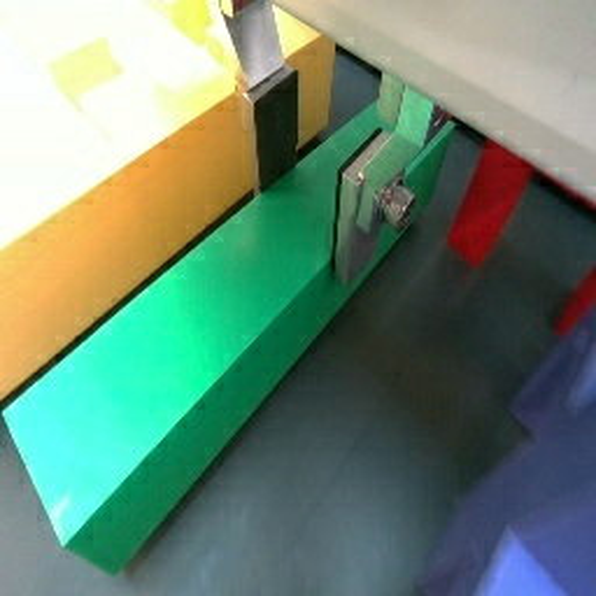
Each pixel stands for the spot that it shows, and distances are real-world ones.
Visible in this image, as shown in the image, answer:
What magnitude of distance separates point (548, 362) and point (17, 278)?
0.202m

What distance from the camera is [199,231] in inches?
7.62

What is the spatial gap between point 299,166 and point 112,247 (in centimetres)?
8.8

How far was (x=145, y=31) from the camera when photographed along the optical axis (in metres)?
0.206

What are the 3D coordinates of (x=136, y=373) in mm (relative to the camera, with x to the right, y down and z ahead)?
(-50, 18, 116)

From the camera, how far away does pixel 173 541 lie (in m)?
0.132

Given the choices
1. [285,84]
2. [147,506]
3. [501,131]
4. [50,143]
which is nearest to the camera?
[501,131]

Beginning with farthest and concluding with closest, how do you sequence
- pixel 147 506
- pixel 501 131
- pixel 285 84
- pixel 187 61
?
1. pixel 187 61
2. pixel 285 84
3. pixel 147 506
4. pixel 501 131

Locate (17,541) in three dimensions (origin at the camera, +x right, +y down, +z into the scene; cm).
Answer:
(-9.8, 6.6, 12.9)

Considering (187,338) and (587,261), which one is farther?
(587,261)

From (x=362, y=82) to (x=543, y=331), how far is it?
18.2cm

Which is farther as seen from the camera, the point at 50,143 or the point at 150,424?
the point at 50,143

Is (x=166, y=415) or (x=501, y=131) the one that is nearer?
(x=501, y=131)

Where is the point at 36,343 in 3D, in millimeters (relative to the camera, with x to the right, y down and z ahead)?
(-106, 14, 149)

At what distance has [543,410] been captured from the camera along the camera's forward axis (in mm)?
146

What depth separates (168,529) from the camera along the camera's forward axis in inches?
5.25

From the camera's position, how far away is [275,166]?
16.0 centimetres

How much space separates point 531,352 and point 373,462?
0.303 ft

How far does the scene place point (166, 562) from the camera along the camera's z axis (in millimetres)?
128

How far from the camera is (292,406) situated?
157mm

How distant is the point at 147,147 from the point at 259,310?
72mm

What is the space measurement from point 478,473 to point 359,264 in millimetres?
82

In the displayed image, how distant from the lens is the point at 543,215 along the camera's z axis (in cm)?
21.9
